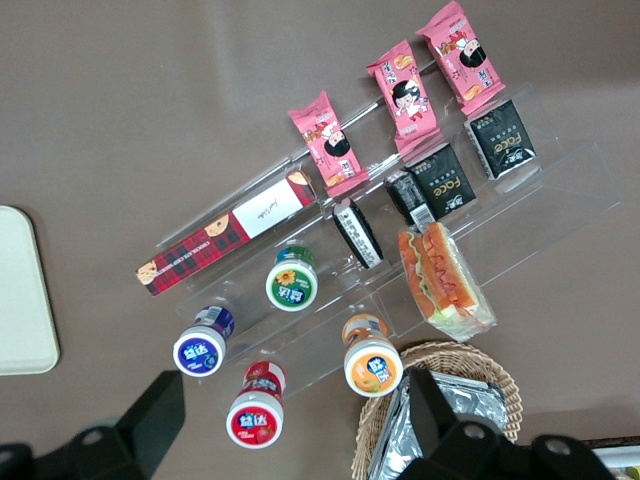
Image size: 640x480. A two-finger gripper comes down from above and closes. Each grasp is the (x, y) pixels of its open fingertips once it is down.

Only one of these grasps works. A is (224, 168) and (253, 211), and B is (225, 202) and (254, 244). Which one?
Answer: B

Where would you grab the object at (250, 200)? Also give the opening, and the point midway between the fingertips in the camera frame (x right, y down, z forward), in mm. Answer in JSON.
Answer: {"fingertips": [[216, 207], [243, 251]], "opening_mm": 64, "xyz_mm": [-119, -14, 488]}

